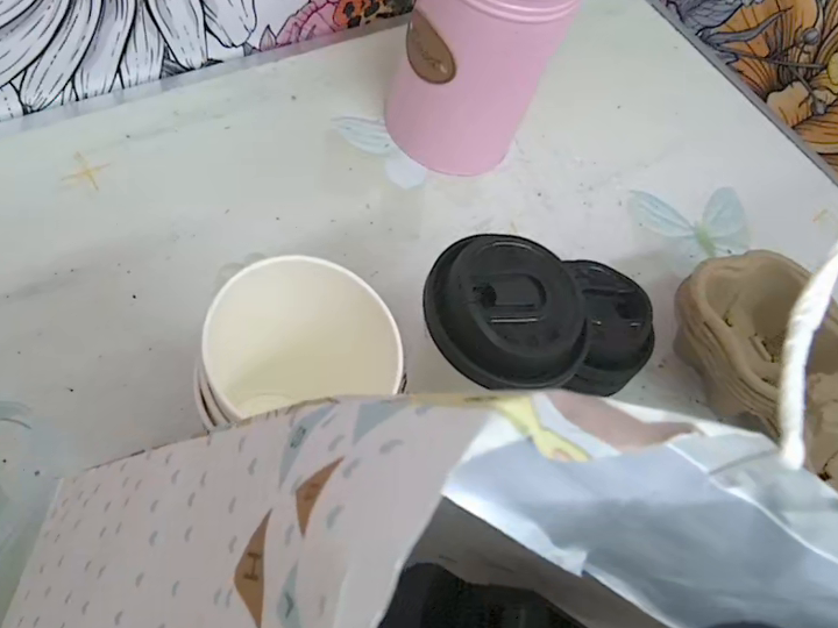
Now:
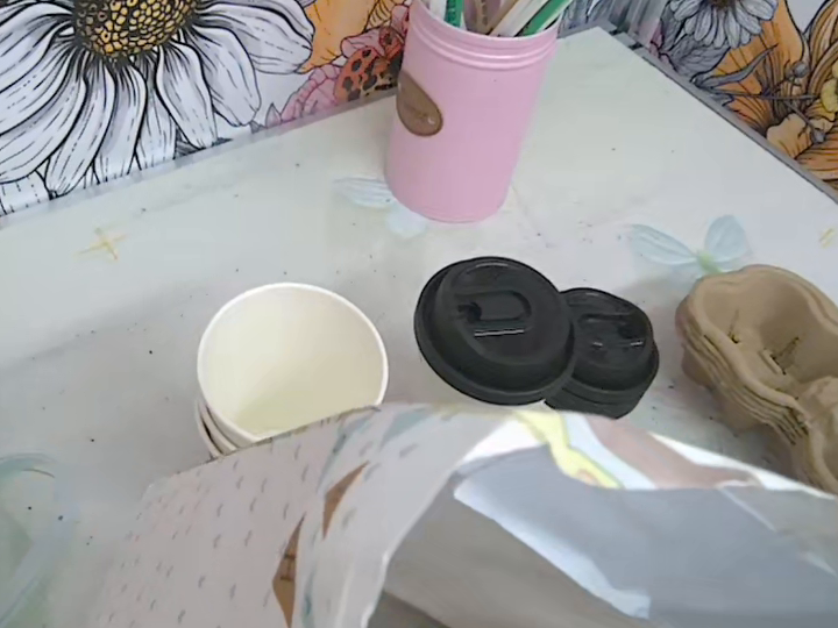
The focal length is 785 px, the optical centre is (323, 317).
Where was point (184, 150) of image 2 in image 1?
[171, 70]
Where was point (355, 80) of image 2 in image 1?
[357, 6]
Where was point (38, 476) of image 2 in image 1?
[13, 426]
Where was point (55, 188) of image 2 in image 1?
[30, 103]
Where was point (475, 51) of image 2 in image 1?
[500, 0]
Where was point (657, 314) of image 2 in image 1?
[654, 291]
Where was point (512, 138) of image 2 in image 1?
[525, 94]
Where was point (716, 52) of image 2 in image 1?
[727, 8]
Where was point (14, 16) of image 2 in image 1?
out of view
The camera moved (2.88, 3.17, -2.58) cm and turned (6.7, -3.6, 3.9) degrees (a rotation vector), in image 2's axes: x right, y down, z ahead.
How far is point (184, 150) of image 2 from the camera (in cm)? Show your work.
Match in image 1: (171, 70)
Lens distortion: small, but non-square pixels can throw off triangulation
Depth ≈ 68.6 cm
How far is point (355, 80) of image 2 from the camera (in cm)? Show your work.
Match in image 1: (357, 6)
Lens distortion: small, but non-square pixels can throw off triangulation
Depth ≈ 74.0 cm
